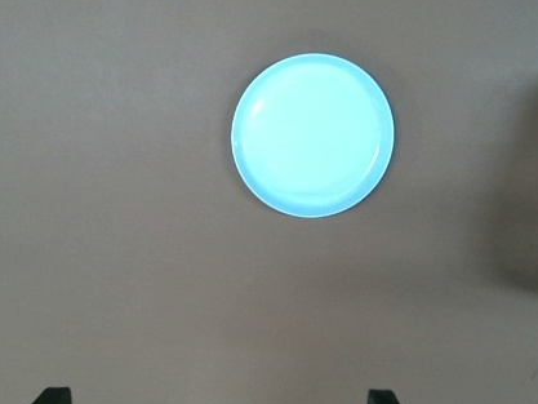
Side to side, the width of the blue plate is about one hundred eighty-six millimetres.
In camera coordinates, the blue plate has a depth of five hundred eighty-eight millimetres.
